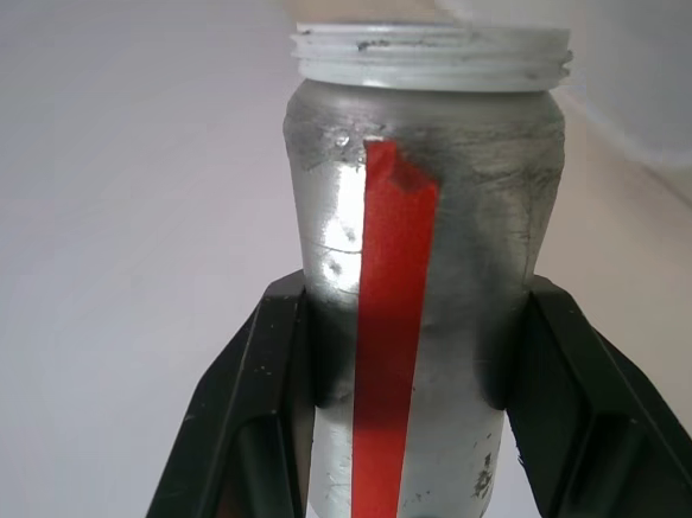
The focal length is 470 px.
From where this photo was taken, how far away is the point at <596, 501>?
approx. 2.6 inches
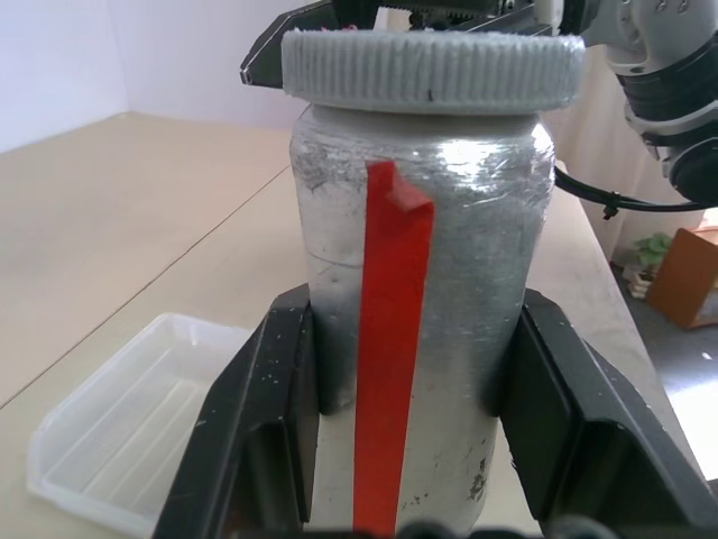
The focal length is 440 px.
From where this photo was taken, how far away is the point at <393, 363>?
approx. 2.7 inches
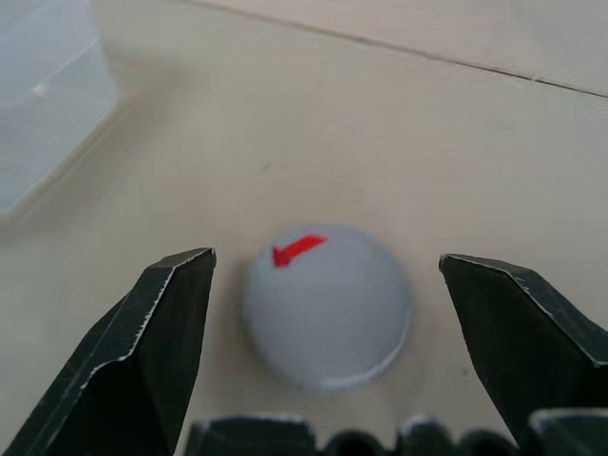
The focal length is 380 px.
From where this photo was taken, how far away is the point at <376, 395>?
approx. 3.7 inches
